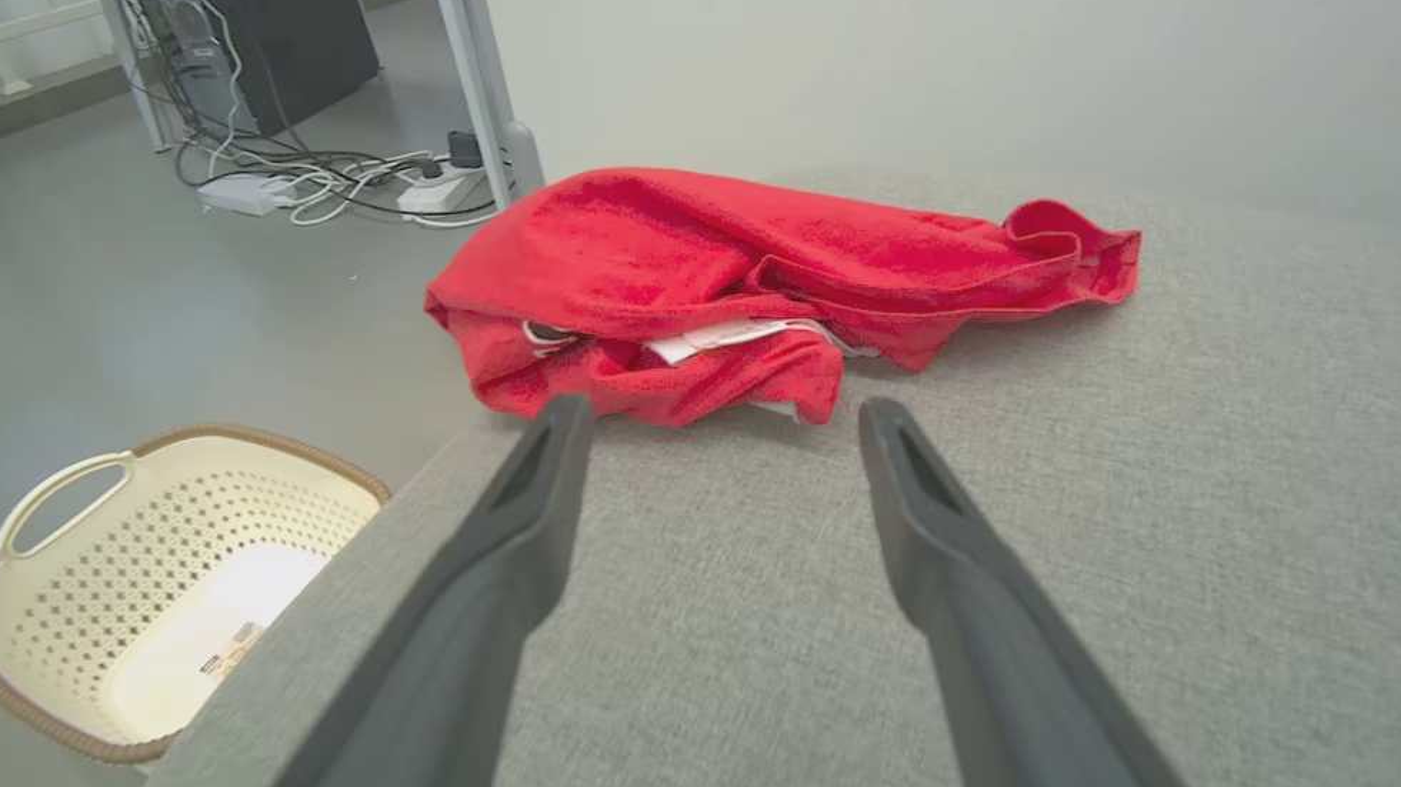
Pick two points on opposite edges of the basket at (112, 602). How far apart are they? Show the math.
Physical size ≈ 26.2 cm
Edges: (14, 714), (264, 433)
Size in pixels = sqrt((264 - 14)^2 + (714 - 433)^2) = 376 px
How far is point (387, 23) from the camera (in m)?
2.622
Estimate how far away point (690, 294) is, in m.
0.247
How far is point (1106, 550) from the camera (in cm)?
19.4
